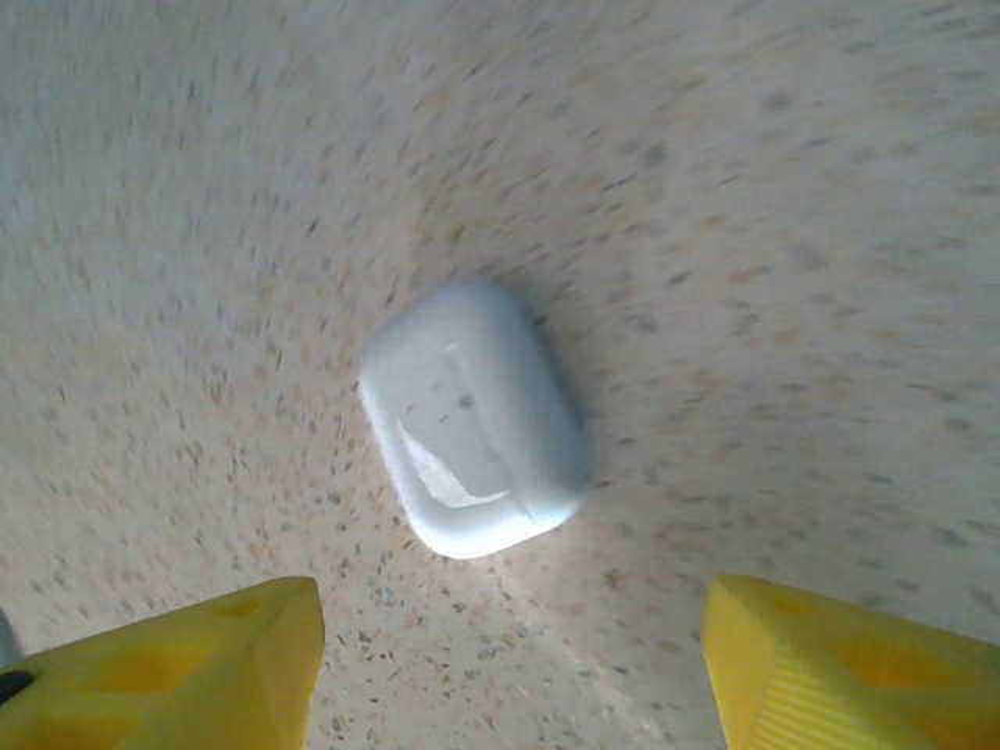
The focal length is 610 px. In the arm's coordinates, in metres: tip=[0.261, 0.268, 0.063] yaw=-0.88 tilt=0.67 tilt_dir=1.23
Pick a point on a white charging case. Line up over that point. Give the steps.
White charging case: pixel (477, 425)
Where the gripper would land: (593, 554)
Error right in the image ≈ -0.018 m
Error up in the image ≈ 0.030 m
Image right, in the arm's axes = (cos(yaw), sin(yaw)) = (cos(-0.88), sin(-0.88)) = (0.637, -0.771)
Image up, in the arm's axes = (-sin(yaw), cos(yaw)) = (0.771, 0.637)
Move = error right · image right + error up · image up = -0.018 · (0.637, -0.771) + 0.030 · (0.771, 0.637) = (0.012, 0.033) m
Target = tip + move = (0.261, 0.268) + (0.012, 0.033) = (0.273, 0.301) m
Length of the move = √(0.012² + 0.033²) = 0.035 m
Lined up before moving (within 0.02 m)? 0.035 ≥ 0.02, so no
